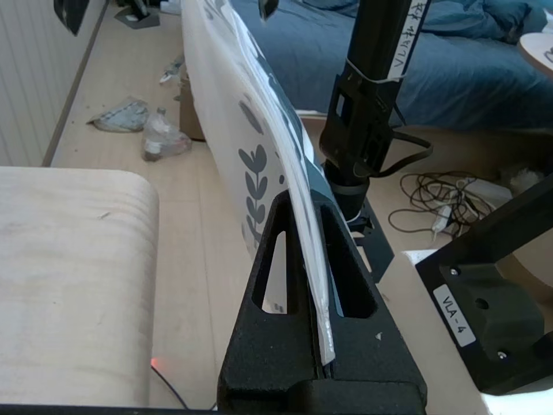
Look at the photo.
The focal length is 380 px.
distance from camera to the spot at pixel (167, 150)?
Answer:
1826 mm
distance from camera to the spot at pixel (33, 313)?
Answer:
270 mm
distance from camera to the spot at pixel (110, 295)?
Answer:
295 mm
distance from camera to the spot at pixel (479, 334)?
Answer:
222 mm
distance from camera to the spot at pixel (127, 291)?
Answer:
305 mm
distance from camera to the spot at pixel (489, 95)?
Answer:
1573 mm
